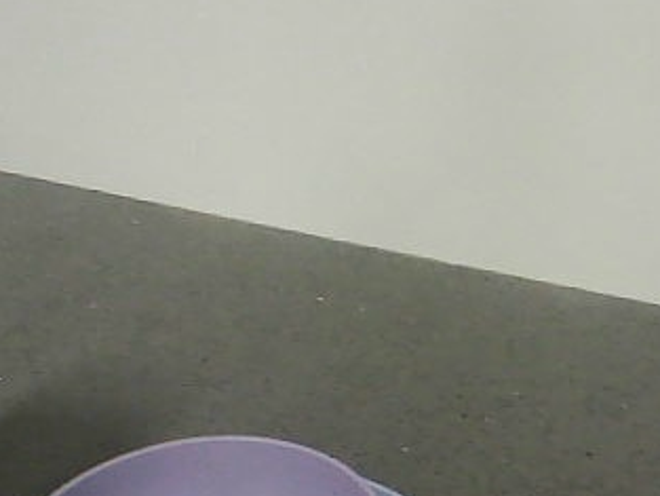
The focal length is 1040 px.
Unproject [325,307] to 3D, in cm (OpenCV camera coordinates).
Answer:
(-0.2, 3.7, 66.4)

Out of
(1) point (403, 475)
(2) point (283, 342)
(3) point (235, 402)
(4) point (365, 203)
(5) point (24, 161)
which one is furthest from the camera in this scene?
(5) point (24, 161)

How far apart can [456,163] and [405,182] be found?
4.1 cm

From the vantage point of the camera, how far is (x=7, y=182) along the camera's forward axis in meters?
0.853

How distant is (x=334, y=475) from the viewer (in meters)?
0.414

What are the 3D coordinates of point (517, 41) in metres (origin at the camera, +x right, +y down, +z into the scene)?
(0.116, -0.128, 0.644)

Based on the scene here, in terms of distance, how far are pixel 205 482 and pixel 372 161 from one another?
339mm

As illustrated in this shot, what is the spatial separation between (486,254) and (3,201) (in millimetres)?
362

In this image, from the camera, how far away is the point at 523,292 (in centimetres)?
68.3

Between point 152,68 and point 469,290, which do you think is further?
point 152,68

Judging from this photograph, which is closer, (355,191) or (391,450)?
(391,450)

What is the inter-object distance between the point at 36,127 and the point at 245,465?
488 mm

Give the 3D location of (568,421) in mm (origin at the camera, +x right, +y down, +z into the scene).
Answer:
(127, 93, 546)

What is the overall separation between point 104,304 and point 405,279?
19.1cm

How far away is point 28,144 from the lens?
0.856m

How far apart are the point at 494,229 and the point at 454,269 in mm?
40

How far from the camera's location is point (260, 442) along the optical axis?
42.8 centimetres

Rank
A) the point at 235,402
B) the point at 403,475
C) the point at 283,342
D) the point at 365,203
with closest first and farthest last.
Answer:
the point at 403,475
the point at 235,402
the point at 283,342
the point at 365,203

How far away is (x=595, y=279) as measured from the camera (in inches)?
26.75

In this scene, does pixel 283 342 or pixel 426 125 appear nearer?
pixel 283 342

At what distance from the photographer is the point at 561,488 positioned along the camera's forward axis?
1.615 feet

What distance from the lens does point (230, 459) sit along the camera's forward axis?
0.432 m

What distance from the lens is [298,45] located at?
716 mm
